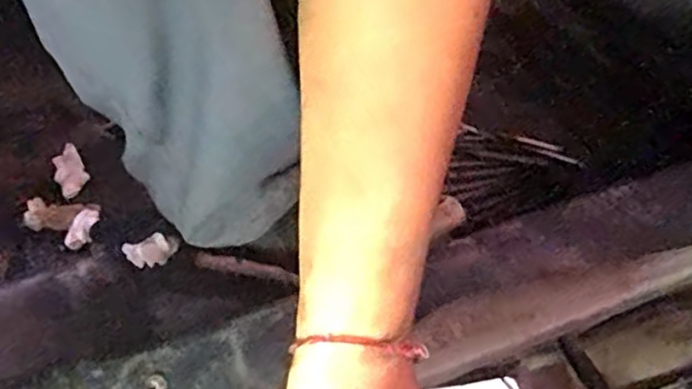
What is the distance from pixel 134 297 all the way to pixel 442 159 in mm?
310

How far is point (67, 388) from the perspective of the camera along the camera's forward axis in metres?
0.350

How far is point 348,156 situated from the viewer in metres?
0.256

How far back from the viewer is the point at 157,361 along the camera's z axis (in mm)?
360

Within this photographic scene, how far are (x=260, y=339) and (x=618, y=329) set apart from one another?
41.6cm

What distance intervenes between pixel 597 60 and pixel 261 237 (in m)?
0.490

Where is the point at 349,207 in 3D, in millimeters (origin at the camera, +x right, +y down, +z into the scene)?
(1, 5, 255)

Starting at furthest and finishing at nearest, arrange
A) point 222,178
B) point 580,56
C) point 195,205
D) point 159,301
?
1. point 580,56
2. point 159,301
3. point 195,205
4. point 222,178

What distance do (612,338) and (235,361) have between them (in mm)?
430

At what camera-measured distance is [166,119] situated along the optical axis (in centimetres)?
35.6

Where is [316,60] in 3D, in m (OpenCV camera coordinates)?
(-0.012, -0.056, 0.281)

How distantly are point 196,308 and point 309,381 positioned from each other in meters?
0.251

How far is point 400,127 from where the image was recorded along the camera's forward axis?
248 millimetres

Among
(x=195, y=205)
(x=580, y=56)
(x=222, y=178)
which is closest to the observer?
(x=222, y=178)

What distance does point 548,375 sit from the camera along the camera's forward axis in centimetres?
58.6

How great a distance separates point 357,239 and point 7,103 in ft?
1.677

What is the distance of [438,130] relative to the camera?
0.858ft

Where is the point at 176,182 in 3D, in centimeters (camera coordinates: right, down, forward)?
(-10.9, -0.8, 42.8)

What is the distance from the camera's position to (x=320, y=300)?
255 mm

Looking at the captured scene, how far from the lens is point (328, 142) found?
0.263 metres

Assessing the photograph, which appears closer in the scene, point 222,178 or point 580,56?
point 222,178

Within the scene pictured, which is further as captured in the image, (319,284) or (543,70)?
(543,70)

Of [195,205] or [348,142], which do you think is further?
[195,205]
